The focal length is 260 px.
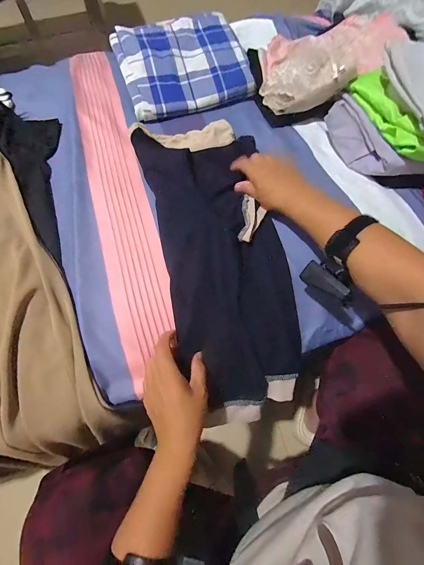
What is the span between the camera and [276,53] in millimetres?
606

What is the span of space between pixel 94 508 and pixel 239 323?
0.295 meters

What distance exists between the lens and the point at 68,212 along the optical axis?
18.82 inches

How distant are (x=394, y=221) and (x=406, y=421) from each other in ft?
1.048

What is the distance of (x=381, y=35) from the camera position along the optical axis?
1.902 feet

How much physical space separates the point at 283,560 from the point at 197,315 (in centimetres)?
28.3

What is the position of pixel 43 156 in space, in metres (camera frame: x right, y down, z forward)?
(-0.340, -0.255, 0.530)

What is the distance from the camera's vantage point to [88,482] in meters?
0.328

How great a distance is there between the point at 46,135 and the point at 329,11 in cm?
94.3

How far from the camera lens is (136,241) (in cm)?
45.2

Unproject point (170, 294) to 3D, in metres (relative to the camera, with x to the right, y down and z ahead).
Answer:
(-0.066, 0.019, 0.411)

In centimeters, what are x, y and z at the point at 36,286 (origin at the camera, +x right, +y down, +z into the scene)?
(-26.7, 0.6, 40.0)

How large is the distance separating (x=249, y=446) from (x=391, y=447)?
46.3 centimetres

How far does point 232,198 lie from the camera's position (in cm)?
46.2

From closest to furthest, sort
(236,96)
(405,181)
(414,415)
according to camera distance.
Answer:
(414,415) → (405,181) → (236,96)

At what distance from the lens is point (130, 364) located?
1.295ft

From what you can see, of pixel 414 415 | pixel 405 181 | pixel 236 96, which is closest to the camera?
pixel 414 415

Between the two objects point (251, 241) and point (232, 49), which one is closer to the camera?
point (251, 241)

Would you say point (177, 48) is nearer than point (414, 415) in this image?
No

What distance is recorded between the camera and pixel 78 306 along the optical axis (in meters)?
0.402

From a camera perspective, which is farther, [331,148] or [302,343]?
[331,148]

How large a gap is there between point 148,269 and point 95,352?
14.9 centimetres

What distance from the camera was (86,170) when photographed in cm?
52.0
